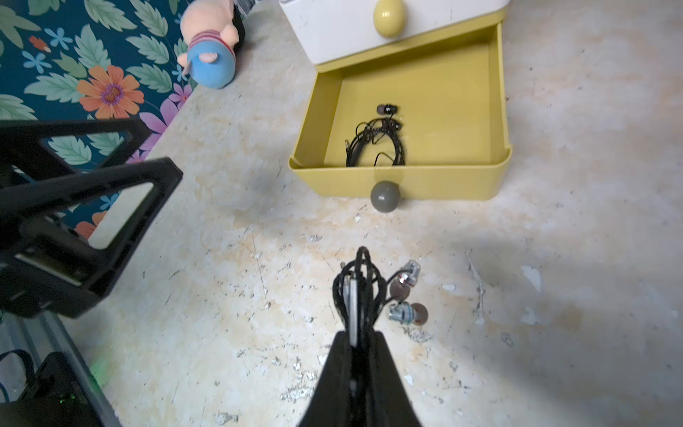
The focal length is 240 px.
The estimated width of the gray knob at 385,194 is 1.1 inches.
